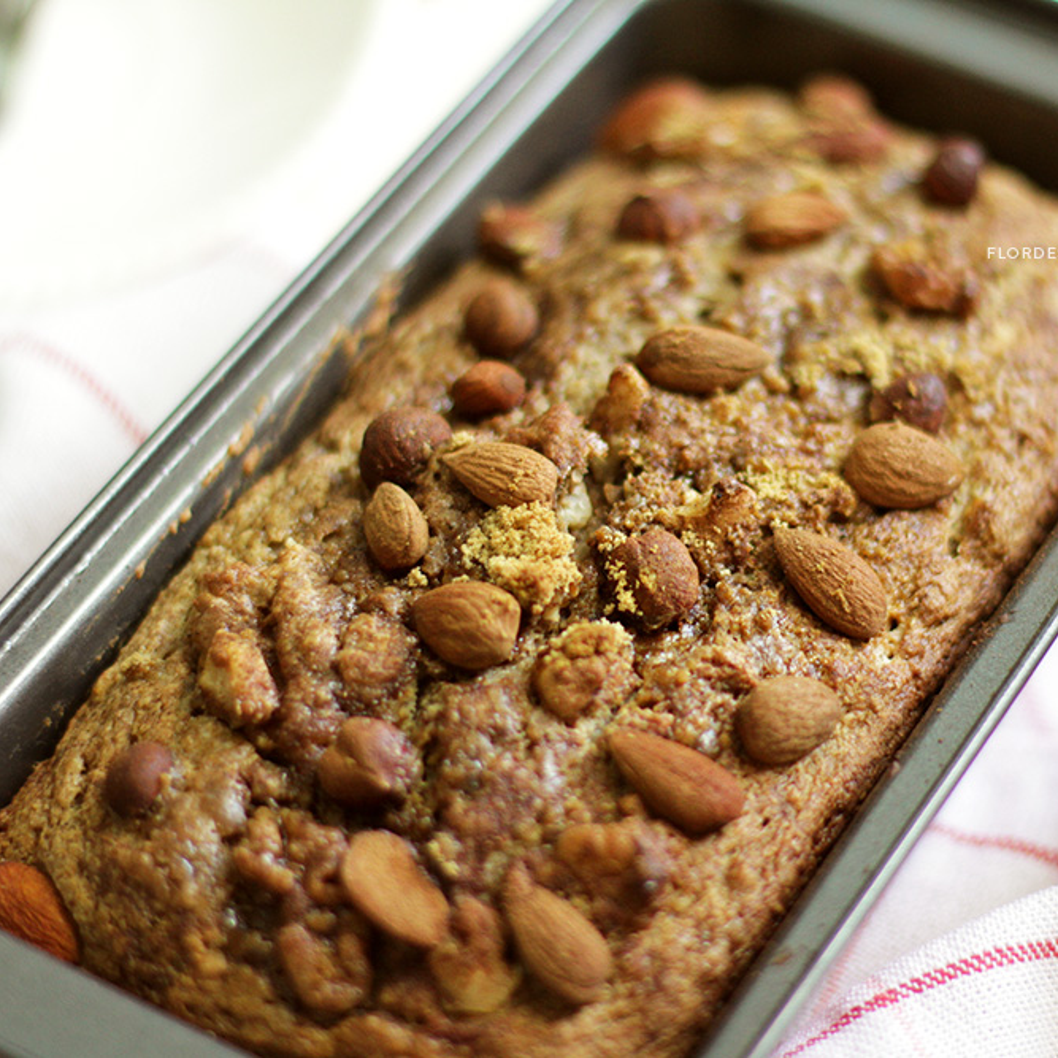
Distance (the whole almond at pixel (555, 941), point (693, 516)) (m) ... 0.076
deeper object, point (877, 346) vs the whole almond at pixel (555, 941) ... point (877, 346)
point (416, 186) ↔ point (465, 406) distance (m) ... 0.053
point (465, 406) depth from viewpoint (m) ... 0.367
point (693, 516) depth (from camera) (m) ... 0.350
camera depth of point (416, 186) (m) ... 0.397
